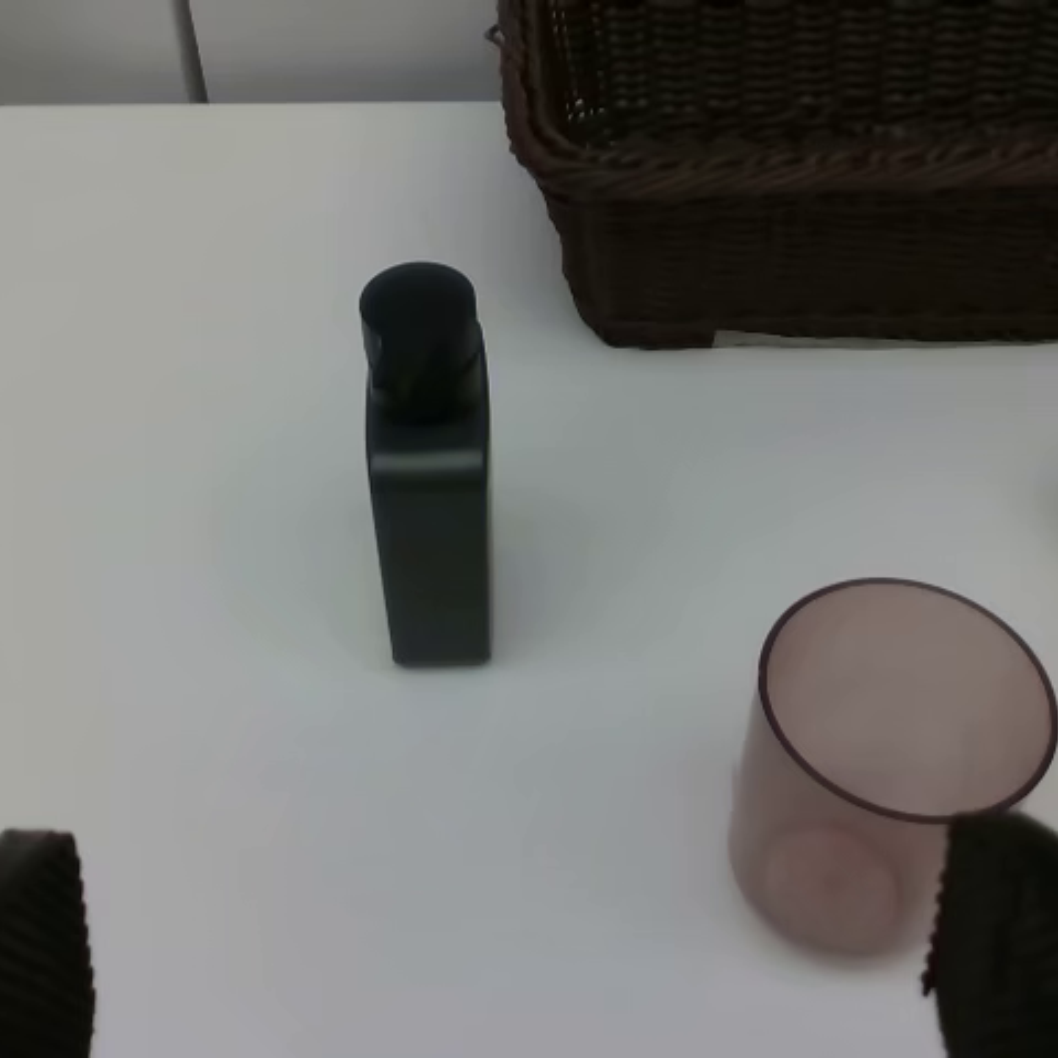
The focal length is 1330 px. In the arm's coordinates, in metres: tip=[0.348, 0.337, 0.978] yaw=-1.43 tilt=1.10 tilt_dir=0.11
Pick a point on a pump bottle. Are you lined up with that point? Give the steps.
Pump bottle: pixel (424, 472)
Spot straight below the gripper: below the image
Offset right in the image ≈ -0.008 m
Offset up in the image ≈ 0.183 m
Image right, in the arm's axes = (cos(yaw), sin(yaw)) = (cos(-1.43), sin(-1.43)) = (0.140, -0.990)
Image up, in the arm's axes = (-sin(yaw), cos(yaw)) = (0.990, 0.140)
Move = offset right × image right + offset up × image up = -0.008 × (0.140, -0.990) + 0.183 × (0.990, 0.140) = (0.180, 0.034) m
Goal = tip + move = (0.348, 0.337) + (0.180, 0.034) = (0.528, 0.371) m
Distance to move = √(0.180² + 0.034²) = 0.183 m
Lined up (within 0.02 m)? 0.183 ≥ 0.02, so no
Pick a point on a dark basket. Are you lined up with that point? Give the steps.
Dark basket: pixel (816, 221)
Spot straight below the gripper: below the image
Offset right in the image ≈ 0.126 m
Offset up in the image ≈ 0.327 m
Image right, in the arm's axes = (cos(yaw), sin(yaw)) = (cos(-1.43), sin(-1.43)) = (0.140, -0.990)
Image up, in the arm's axes = (-sin(yaw), cos(yaw)) = (0.990, 0.140)
Move = offset right × image right + offset up × image up = 0.126 × (0.140, -0.990) + 0.327 × (0.990, 0.140) = (0.341, -0.079) m
Goal = tip + move = (0.348, 0.337) + (0.341, -0.079) = (0.689, 0.258) m
Distance to move = √(0.341² + (-0.079)²) = 0.350 m
Lined up (within 0.02 m)? 0.350 ≥ 0.02, so no
